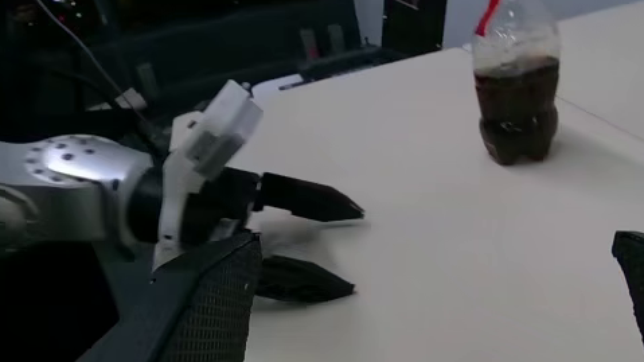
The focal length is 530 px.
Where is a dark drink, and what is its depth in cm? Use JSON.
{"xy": [515, 117], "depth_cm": 40.5}
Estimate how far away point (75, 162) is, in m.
0.334
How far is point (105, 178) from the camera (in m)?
0.332
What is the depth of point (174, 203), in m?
0.306
